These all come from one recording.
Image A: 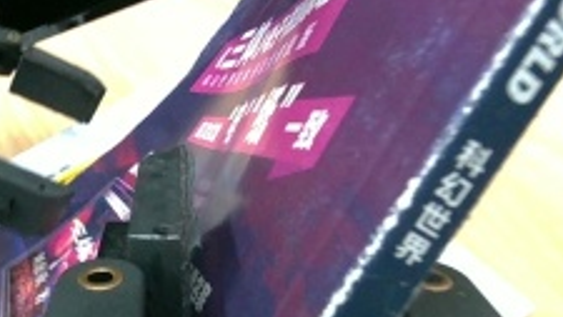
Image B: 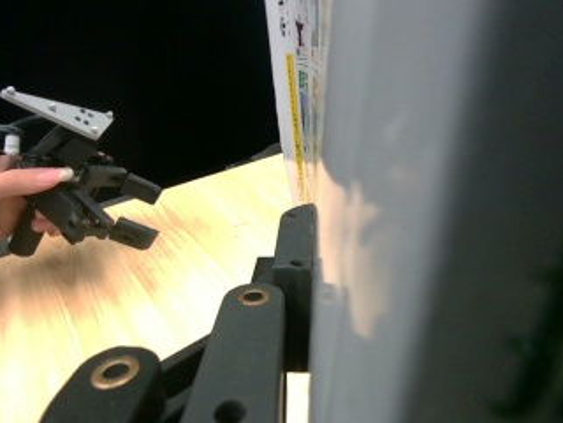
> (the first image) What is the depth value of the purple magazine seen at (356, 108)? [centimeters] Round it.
7 centimetres
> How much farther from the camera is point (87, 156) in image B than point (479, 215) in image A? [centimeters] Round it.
13 centimetres
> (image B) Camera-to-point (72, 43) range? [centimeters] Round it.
113 centimetres
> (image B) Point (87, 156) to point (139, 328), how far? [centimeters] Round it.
17 centimetres
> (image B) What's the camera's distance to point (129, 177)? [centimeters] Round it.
44 centimetres
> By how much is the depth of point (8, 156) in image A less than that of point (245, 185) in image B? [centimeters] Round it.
28 centimetres
